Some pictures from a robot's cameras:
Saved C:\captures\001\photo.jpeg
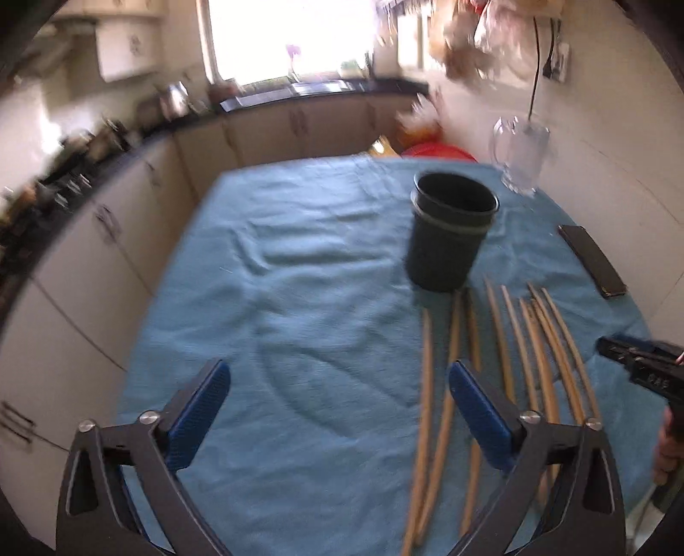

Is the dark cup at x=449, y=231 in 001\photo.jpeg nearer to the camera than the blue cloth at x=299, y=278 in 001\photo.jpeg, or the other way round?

the dark cup

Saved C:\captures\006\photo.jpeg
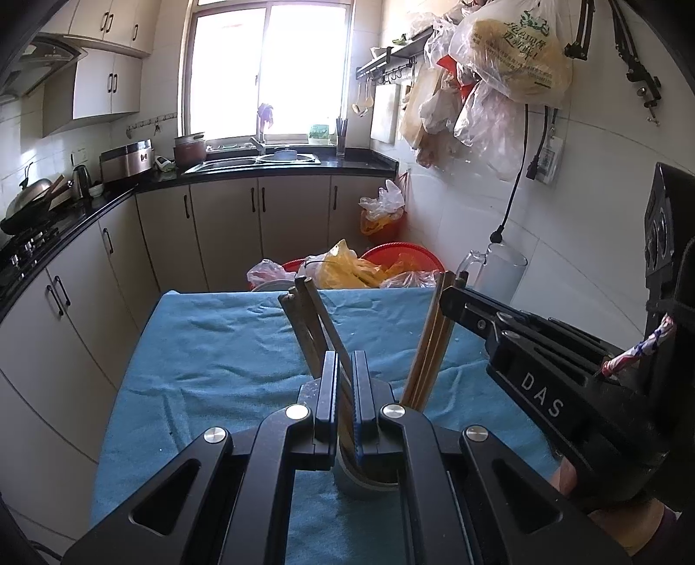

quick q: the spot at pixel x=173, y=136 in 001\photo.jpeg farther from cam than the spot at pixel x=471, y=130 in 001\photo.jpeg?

yep

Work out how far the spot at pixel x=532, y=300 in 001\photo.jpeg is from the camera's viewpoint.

about 0.240m

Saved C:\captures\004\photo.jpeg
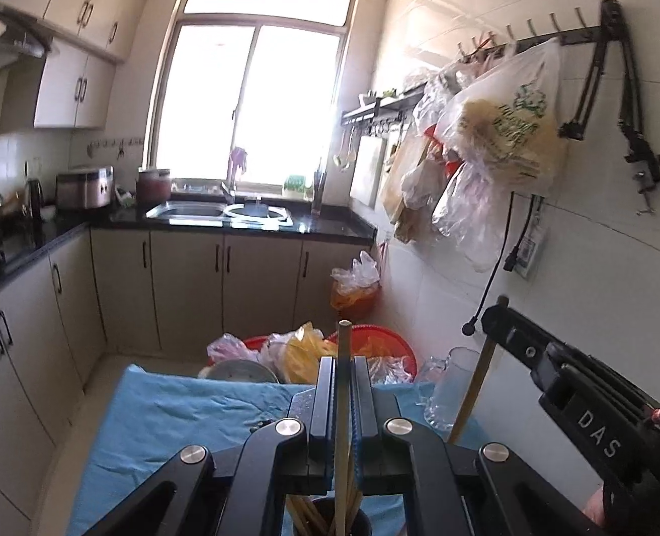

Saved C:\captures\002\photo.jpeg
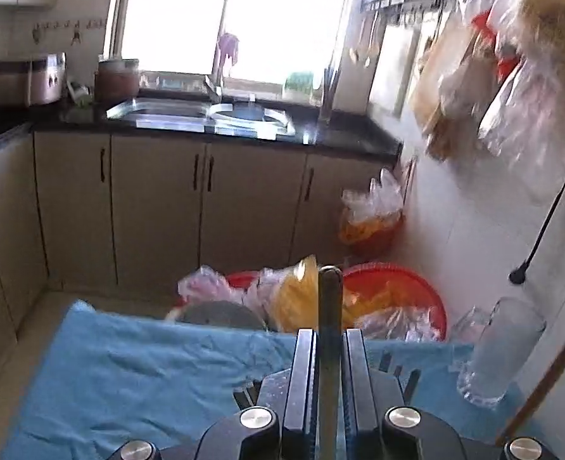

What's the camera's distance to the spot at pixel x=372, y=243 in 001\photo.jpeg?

about 0.317m

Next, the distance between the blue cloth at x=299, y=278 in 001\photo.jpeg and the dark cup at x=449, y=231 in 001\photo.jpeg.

about 0.160m

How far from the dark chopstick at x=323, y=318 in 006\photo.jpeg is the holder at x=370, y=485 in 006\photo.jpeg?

about 0.140m

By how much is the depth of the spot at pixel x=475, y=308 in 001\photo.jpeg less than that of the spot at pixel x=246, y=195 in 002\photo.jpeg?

1.210m

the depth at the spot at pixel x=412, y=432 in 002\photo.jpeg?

about 0.068m

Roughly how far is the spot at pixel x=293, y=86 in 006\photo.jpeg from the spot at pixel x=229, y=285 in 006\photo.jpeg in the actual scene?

about 1.410m

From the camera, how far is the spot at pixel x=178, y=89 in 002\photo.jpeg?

about 1.768m

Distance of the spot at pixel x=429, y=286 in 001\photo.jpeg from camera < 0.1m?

nope

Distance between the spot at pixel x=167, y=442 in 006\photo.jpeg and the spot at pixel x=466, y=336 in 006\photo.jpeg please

about 0.494m

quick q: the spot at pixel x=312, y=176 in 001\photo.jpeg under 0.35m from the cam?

nope

